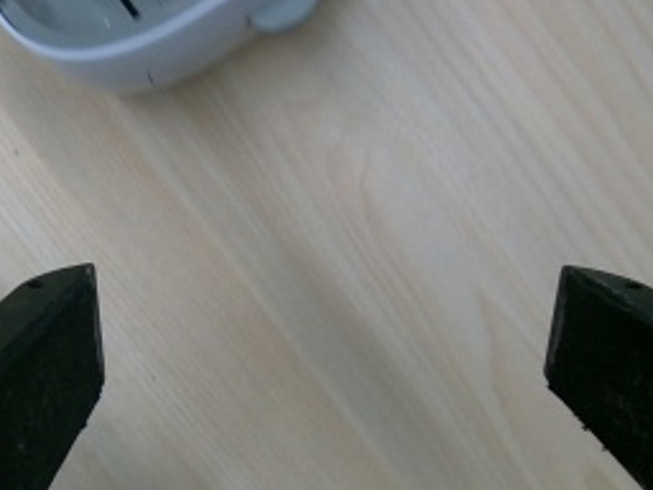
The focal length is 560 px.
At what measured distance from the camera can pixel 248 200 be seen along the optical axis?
20.1 centimetres

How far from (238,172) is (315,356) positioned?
74mm

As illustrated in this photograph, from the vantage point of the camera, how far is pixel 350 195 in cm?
20.8

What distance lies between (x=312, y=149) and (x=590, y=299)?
0.438ft

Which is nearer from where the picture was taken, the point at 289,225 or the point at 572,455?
the point at 289,225

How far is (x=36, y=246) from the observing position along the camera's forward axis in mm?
187

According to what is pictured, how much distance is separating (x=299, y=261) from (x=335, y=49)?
0.079m

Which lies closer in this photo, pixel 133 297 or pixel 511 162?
pixel 133 297

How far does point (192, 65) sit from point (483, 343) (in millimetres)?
147

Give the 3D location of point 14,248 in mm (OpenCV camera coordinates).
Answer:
(-110, 1, 186)

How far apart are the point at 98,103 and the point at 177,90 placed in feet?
0.092

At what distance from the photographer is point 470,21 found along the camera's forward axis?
0.216m

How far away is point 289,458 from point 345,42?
0.156 m

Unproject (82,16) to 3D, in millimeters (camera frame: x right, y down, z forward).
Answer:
(-74, -69, 163)

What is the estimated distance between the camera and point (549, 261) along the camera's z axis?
0.224 meters

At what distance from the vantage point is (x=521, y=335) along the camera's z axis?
22.3 centimetres

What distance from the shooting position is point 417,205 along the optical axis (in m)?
0.214

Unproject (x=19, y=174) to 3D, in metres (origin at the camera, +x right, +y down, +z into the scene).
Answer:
(-0.108, -0.025, 0.185)

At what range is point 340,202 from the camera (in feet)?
0.682

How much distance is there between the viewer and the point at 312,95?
0.205 metres

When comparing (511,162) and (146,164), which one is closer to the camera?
(146,164)
